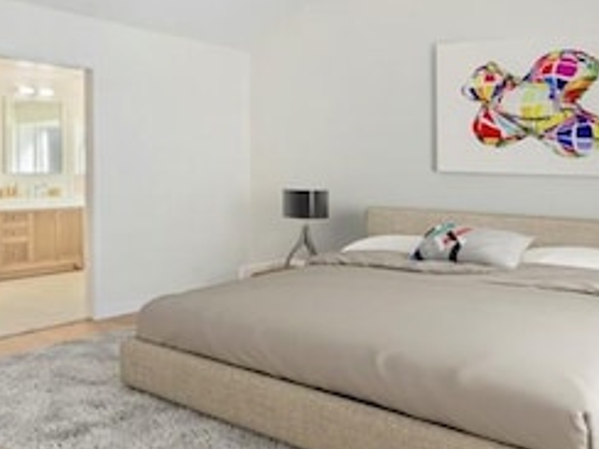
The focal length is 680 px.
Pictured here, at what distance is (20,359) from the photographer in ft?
13.4

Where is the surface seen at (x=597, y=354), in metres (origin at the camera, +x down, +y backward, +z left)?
(0.44, -2.54, -1.04)

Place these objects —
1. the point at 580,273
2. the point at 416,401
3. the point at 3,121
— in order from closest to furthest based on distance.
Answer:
the point at 416,401
the point at 580,273
the point at 3,121

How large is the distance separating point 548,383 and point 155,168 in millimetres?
3916

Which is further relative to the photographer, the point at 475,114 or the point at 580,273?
the point at 475,114

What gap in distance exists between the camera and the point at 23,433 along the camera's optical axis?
3.00 meters

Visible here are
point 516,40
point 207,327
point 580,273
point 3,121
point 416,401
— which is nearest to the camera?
point 416,401

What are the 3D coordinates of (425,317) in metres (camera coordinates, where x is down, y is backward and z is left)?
(0.37, -2.94, -0.52)

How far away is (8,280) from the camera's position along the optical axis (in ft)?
22.0

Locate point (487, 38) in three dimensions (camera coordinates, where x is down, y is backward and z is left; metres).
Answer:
(-1.36, -4.88, -1.34)

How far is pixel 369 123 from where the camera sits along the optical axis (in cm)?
554

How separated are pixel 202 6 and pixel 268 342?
10.5ft

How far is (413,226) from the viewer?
17.1 feet

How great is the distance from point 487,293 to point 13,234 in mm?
5056

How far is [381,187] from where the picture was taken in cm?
553

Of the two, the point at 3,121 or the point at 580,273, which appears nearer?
the point at 580,273

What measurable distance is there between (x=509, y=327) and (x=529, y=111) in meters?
2.42

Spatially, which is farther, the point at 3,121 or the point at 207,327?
the point at 3,121

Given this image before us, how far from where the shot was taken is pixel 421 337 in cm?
270

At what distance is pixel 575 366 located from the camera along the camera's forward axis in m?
2.40

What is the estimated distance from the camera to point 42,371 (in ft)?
12.6

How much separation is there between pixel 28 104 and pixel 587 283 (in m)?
6.22

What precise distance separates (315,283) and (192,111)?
2672mm
